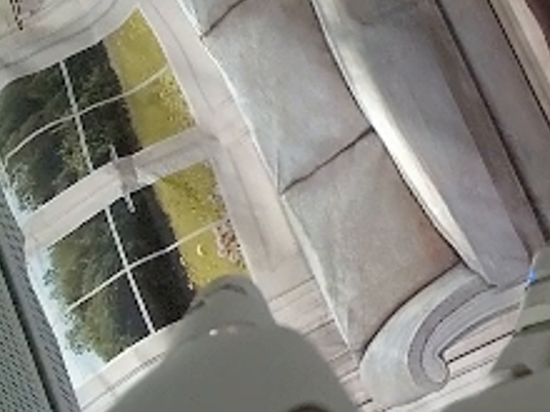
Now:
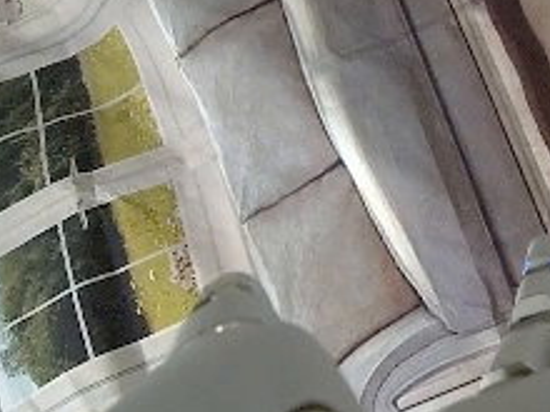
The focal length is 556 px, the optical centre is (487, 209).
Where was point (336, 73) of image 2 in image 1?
[359, 40]
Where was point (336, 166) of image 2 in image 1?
[367, 133]
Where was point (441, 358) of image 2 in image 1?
[482, 311]
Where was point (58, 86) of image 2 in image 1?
[88, 73]
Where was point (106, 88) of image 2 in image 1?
[134, 72]
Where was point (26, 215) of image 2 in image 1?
[74, 202]
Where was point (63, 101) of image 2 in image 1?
[94, 88]
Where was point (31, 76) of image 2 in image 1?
[60, 65]
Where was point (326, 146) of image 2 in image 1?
[356, 113]
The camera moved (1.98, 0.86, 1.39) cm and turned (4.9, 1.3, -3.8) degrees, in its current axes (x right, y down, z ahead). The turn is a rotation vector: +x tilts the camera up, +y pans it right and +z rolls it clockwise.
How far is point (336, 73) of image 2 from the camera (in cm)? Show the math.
Match in image 1: (359, 40)
Lens distortion: small, but non-square pixels can throw off triangulation
Depth by eye ≈ 58.8 cm
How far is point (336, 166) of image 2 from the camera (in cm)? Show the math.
Match in image 1: (367, 133)
Lens distortion: small, but non-square pixels can throw off triangulation
Depth by eye ≈ 59.2 cm
